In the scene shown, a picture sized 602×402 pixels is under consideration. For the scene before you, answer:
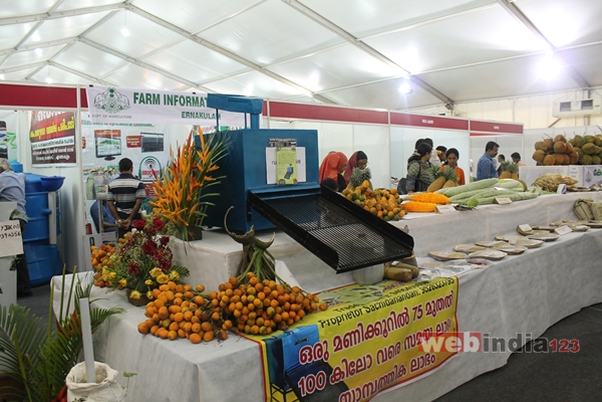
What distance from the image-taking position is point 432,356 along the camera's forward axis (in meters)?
2.21

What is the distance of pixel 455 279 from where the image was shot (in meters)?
2.33

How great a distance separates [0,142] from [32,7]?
2162mm

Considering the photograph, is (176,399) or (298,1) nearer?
(176,399)

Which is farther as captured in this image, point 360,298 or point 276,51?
point 276,51

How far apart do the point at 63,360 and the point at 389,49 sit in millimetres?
9057

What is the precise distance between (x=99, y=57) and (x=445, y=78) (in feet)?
28.0

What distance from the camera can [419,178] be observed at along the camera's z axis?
4.65 m

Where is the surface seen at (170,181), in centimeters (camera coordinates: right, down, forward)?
(-58, -9, 207)

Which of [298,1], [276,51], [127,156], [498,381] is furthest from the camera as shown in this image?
[276,51]

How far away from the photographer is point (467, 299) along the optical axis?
95.4 inches

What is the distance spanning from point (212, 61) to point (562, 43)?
742cm

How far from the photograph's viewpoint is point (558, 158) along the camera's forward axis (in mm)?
5043

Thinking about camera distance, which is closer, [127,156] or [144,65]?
[127,156]

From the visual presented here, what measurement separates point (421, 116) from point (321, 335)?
6.97 m

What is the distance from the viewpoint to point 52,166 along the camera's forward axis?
21.4 feet

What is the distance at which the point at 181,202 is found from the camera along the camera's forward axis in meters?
2.04

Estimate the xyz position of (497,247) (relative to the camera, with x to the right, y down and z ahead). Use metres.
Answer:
(1.27, 0.30, 3.04)

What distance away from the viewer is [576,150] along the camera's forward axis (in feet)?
16.9

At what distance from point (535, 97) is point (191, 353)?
41.2 ft

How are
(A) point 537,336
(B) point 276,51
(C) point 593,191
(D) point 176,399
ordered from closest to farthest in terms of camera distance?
(D) point 176,399 < (A) point 537,336 < (C) point 593,191 < (B) point 276,51

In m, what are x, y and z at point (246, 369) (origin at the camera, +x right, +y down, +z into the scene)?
(-0.17, 0.53, 1.48)

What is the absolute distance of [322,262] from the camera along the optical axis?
2.21 m
